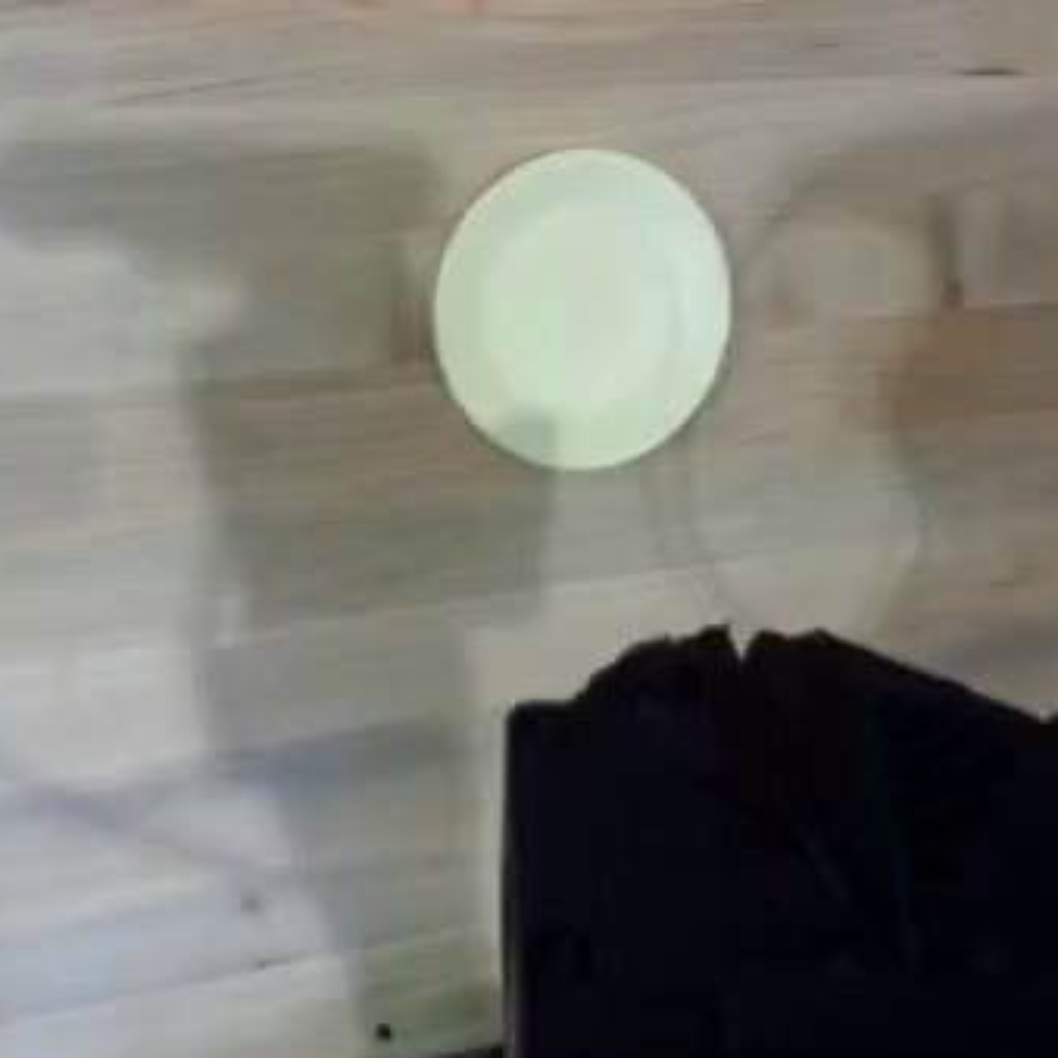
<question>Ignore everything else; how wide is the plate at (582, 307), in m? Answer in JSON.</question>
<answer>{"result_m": 0.116}</answer>
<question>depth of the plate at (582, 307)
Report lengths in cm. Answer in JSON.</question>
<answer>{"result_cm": 42.2}</answer>
